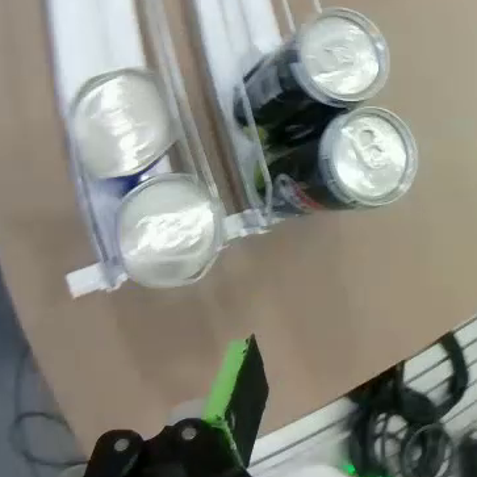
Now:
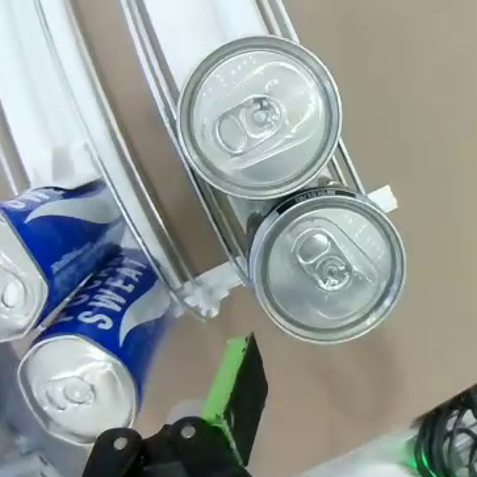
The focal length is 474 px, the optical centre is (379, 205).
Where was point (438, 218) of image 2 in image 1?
[389, 207]
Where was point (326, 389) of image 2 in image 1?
[297, 346]
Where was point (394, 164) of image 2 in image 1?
hidden
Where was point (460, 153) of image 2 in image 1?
hidden
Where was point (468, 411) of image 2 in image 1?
[395, 416]
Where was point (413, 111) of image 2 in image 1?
hidden
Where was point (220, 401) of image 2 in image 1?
on the gripper
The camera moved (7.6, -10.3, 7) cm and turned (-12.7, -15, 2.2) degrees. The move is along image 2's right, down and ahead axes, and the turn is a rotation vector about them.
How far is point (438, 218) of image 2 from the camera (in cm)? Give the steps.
In image 1: (389, 207)
Lens distortion: small
With the camera's turn undone = (389, 207) rotated by (12.7, 15, -2.2) degrees = (517, 95)
Parallax in y = 95 - 218 = -123 px
Pixels from centre = 95 - 205 = -110 px
Depth = (focal length × move down - pixels from centre × move ahead) / parallax = (474 × (-10.3) - (-110) × 7) / (-123) = (-4882.2 - (-770)) / (-123) = -4112.2 / (-123) = 33.4 cm
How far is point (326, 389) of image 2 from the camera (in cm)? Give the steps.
In image 1: (297, 346)
Lens distortion: too large to triangulate
Estimated depth ≈ 32.3 cm
